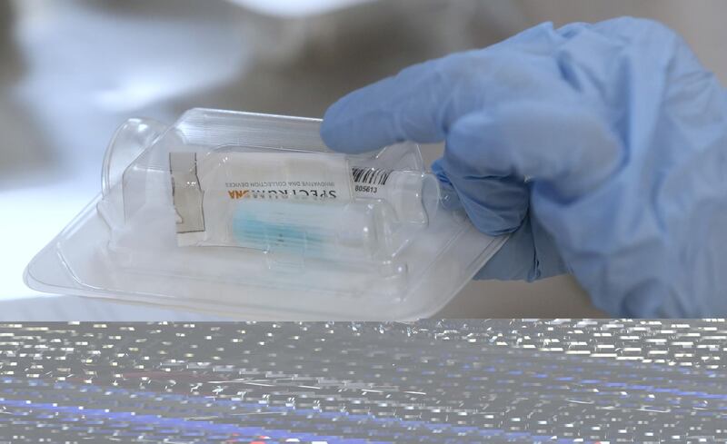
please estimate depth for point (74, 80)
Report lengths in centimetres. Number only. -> 43
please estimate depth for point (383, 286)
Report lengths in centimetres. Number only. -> 32
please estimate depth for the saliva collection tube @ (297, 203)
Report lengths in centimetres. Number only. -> 33
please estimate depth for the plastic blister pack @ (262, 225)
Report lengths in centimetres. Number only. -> 33
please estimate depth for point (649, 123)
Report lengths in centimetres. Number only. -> 30
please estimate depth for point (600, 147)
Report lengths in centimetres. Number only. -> 29
